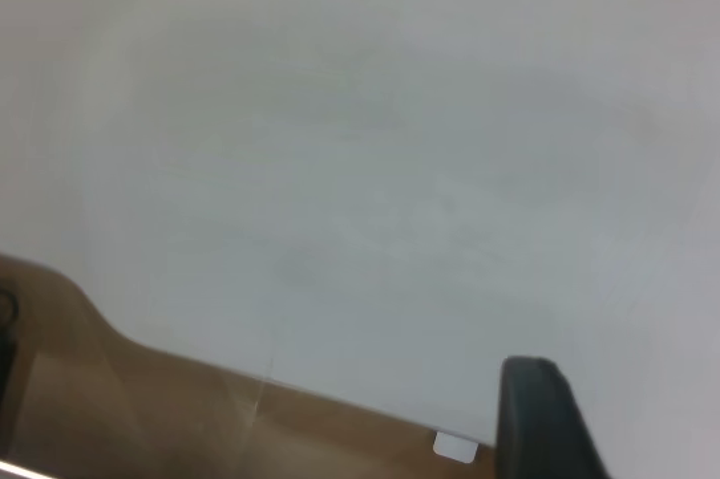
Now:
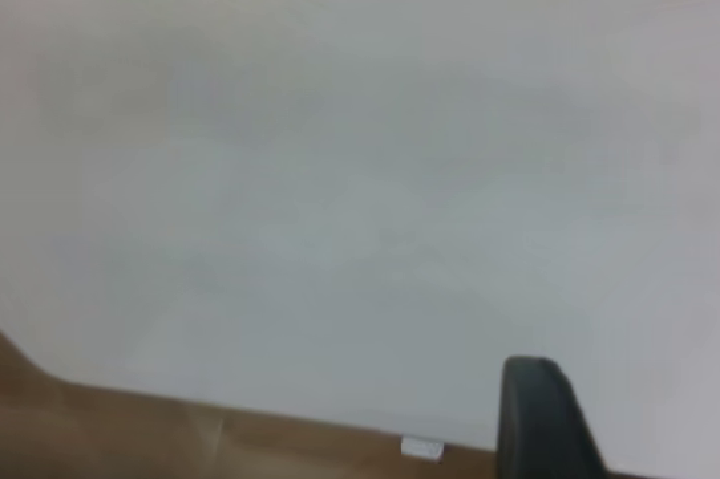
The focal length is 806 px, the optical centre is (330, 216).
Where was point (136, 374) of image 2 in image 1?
[206, 346]
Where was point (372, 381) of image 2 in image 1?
[437, 380]
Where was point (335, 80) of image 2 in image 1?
[428, 75]
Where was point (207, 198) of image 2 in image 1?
[291, 180]
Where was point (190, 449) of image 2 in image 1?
[226, 423]
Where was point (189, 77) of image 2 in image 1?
[283, 59]
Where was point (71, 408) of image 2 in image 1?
[114, 370]
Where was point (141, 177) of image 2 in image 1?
[228, 153]
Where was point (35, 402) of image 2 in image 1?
[81, 361]
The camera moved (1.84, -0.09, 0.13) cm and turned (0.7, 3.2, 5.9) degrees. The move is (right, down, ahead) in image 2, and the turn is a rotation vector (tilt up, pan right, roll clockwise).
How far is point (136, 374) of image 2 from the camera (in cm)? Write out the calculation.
Same point in image 1: (206, 346)
Lens distortion: small
With the camera's turn undone = (206, 346) rotated by (-0.7, -3.2, -5.9) degrees = (174, 372)
Shift in x = 174 - 136 = 38 px
Pixels from centre = 174 - 330 = -156 px
Depth = (focal length × move right - pixels from centre × move ahead) / shift = (806 × 1.84 - (-156) × 0.13) / 38 = (1483.04 - (-20.28)) / 38 = 1503.32 / 38 = 39.6 cm
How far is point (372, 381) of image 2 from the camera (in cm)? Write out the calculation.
Same point in image 1: (437, 380)
Lens distortion: small
With the camera's turn undone = (437, 380) rotated by (-0.7, -3.2, -5.9) degrees = (408, 380)
Shift in x = 408 - 372 = 36 px
Pixels from centre = 408 - 330 = 78 px
Depth = (focal length × move right - pixels from centre × move ahead) / shift = (806 × 1.84 - 78 × 0.13) / 36 = (1483.04 - 10.14) / 36 = 1472.9 / 36 = 40.9 cm
